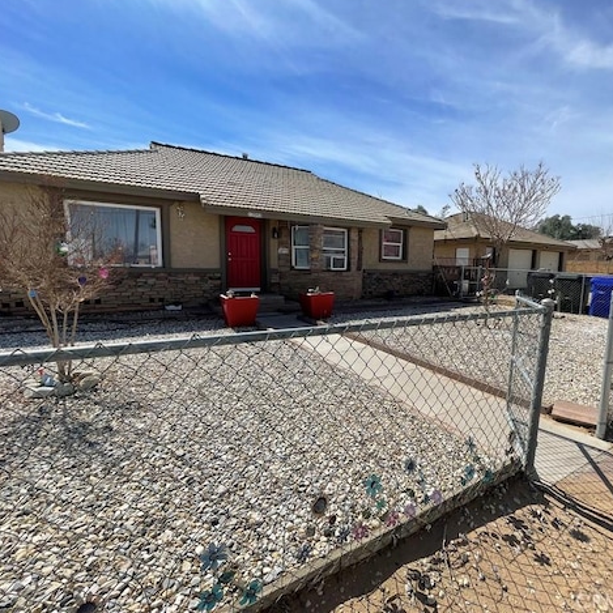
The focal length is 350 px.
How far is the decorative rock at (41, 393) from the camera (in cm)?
363.3
